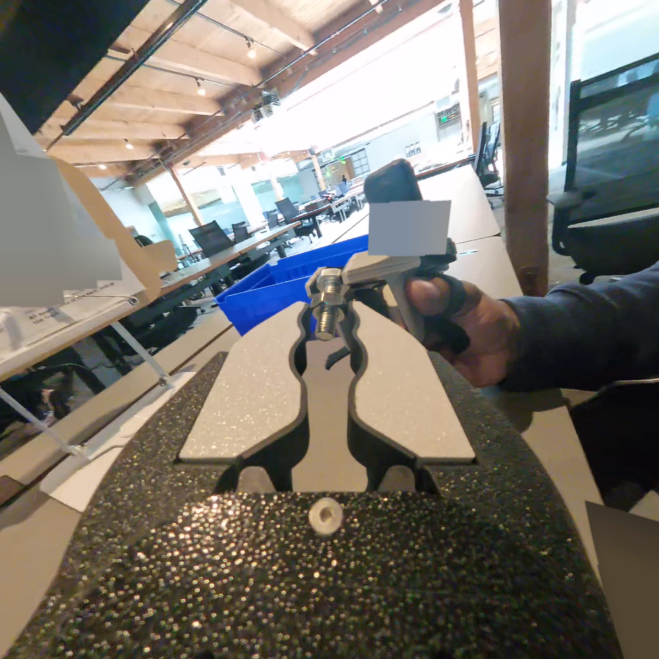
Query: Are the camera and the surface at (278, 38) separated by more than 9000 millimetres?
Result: No
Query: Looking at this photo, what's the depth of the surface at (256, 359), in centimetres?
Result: About 9.0 centimetres
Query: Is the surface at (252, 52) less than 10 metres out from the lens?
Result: Yes
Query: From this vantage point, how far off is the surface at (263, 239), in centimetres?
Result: About 271.7 centimetres
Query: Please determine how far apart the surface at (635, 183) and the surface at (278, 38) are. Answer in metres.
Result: About 5.997 metres
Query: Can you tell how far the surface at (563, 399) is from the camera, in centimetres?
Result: About 22.7 centimetres
